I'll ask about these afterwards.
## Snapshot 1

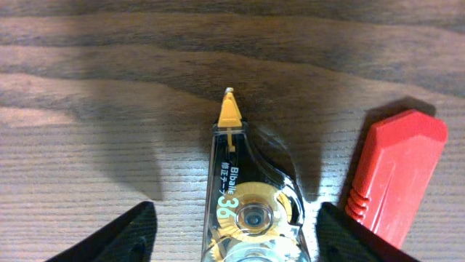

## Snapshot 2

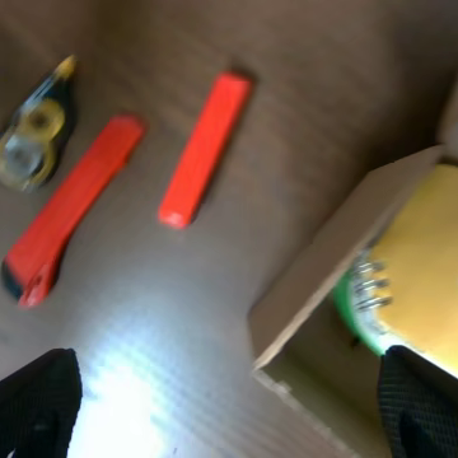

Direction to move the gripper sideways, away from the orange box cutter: right.
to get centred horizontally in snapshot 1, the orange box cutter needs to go left.
